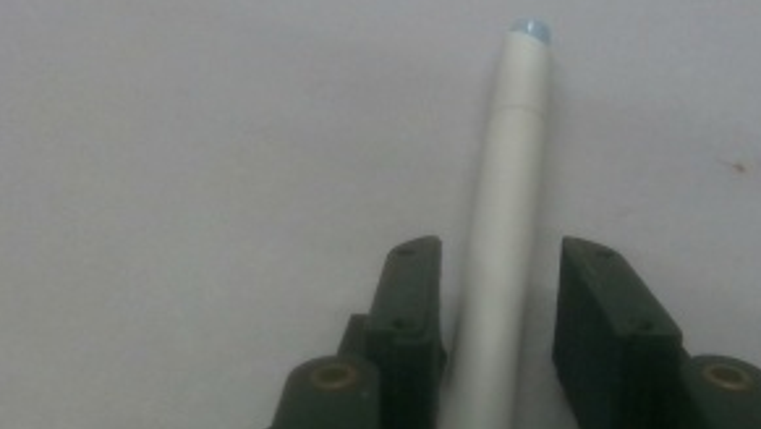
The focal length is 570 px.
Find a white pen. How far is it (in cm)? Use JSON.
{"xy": [511, 168], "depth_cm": 12.3}
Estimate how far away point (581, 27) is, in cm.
14.3
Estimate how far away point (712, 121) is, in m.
0.13
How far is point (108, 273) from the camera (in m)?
0.12
